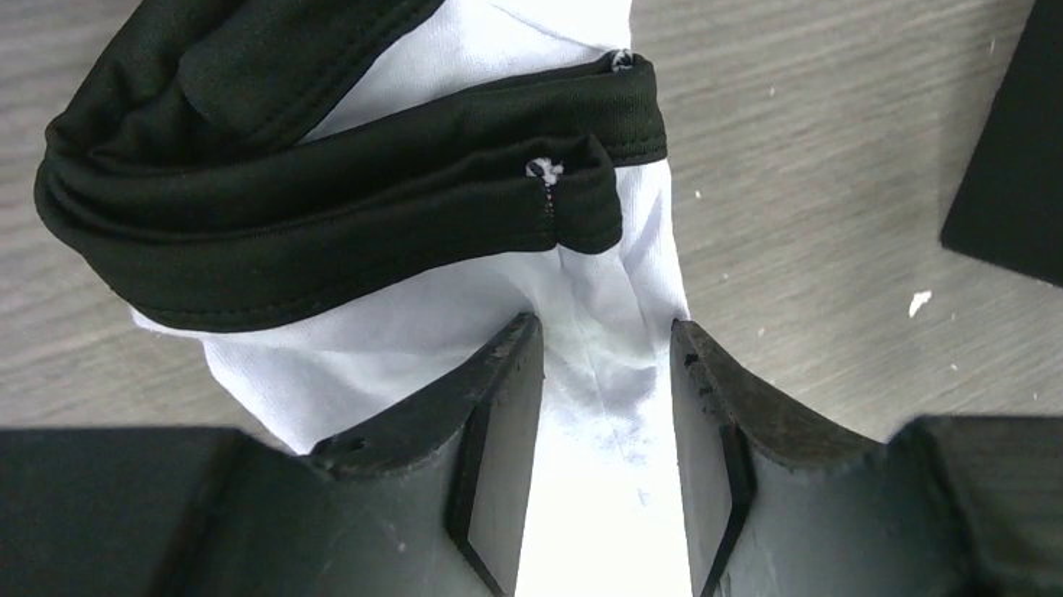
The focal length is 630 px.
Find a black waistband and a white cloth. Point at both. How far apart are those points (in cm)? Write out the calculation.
Black waistband: pixel (240, 229), depth ≈ 10.9 cm
White cloth: pixel (530, 18), depth ≈ 12.2 cm
Offset across the image ≈ 6.5 cm
Depth offset = 12.2 - 10.9 = 1.3 cm
Straight-line distance = √(offset across the image² + depth offset²) = √(6.5² + 1.3²) = 6.6 cm
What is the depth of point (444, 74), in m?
0.121
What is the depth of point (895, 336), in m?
0.207
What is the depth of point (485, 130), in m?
0.120
